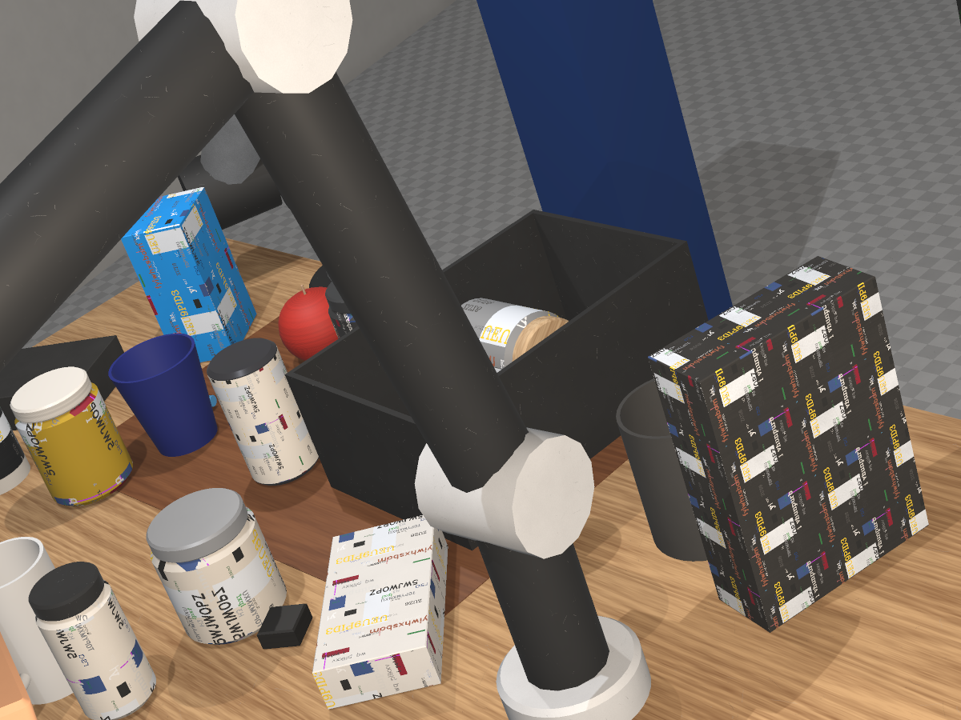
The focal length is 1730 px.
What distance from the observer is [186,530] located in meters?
1.348

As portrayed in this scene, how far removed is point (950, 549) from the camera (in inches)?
47.72

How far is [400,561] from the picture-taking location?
1.336 meters

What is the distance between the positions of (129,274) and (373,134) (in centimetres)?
81.7

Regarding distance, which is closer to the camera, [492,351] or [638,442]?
[638,442]

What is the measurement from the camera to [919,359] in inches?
119.63

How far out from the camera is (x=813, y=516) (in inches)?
46.46

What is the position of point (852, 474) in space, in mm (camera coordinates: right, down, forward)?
(255, 79, 1187)

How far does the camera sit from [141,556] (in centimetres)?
153.1

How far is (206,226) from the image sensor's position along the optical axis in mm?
1811

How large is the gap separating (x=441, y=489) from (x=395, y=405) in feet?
1.534

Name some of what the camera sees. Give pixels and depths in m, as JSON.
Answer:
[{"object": "jar", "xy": [71, 437], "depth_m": 1.602}]

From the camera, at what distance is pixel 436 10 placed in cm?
562.3

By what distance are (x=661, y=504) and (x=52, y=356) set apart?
0.843 metres

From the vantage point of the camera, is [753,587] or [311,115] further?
[753,587]

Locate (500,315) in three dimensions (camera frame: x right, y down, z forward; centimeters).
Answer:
(1.7, -3.8, 146.6)

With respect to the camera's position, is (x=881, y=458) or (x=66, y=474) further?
(x=66, y=474)

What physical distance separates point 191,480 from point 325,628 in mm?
377
